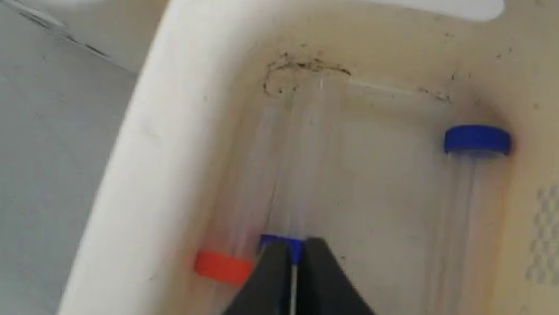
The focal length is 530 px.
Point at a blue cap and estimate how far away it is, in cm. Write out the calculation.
Location: (469, 137)
Edges: (477, 151), (478, 124)
Span in the image = sqrt((478 - 477)**2 + (151 - 124)**2) = 27 px
Actual span ~ 1.5 cm
Distance = focal length * actual span / span in the image = 530 * 1.5 / 27 = 29.4 cm
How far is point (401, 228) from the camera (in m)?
0.31
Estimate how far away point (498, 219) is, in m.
0.31
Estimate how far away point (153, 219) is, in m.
0.24
